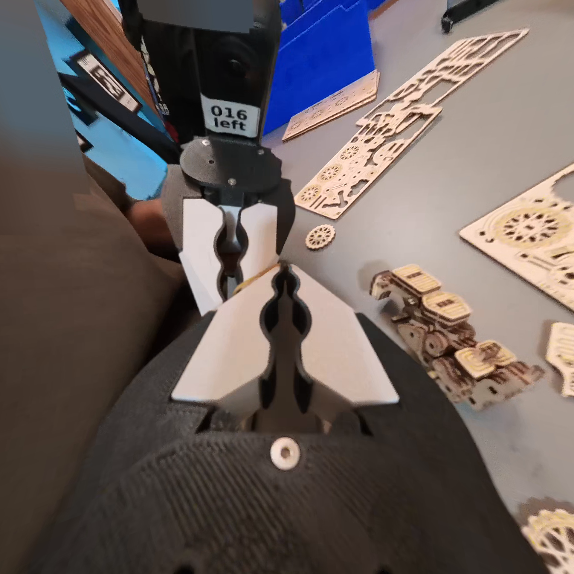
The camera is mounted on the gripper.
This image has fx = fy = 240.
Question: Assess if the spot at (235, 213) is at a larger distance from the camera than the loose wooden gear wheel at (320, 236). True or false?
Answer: False

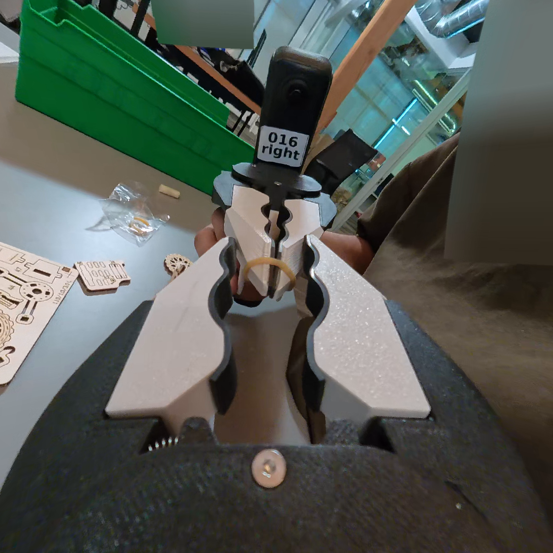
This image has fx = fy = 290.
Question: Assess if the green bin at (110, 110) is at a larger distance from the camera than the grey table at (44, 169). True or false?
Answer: True

